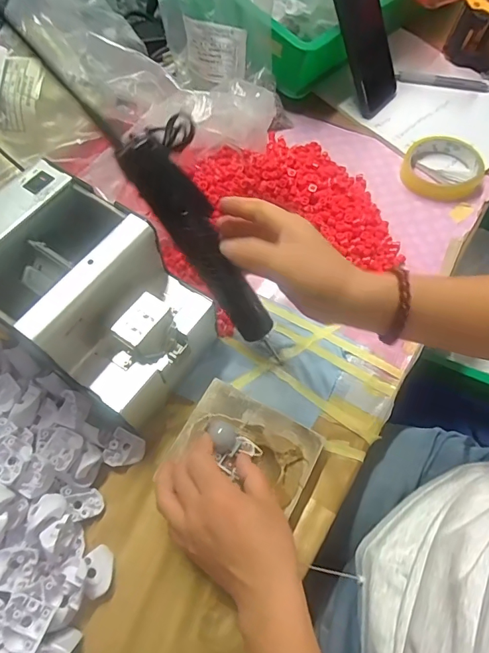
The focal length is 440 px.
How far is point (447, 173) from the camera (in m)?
0.526
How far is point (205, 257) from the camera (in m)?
0.373
